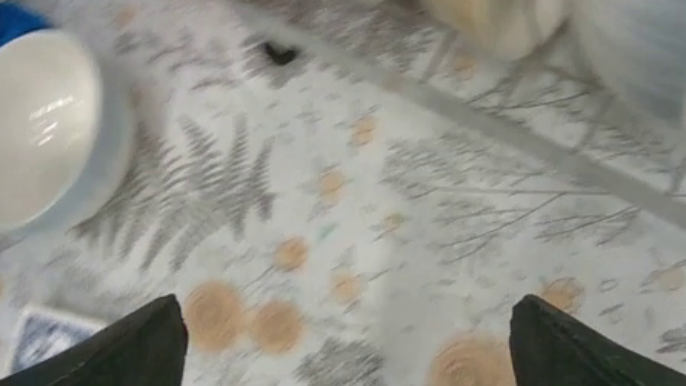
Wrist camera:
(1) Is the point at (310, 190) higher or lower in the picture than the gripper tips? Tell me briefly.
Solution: In the picture, the point at (310, 190) appears higher than the gripper tips.
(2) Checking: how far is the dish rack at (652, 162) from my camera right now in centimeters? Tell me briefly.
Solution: Around 30.1 centimeters.
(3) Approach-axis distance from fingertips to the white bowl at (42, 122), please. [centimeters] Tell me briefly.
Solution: About 23.9 centimeters along the axis.
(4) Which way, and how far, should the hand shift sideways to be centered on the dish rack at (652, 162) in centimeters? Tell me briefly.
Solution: About 13.8 centimeters right.
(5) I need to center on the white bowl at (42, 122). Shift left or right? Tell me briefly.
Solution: I'd say left.
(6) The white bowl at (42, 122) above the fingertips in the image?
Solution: Yes.
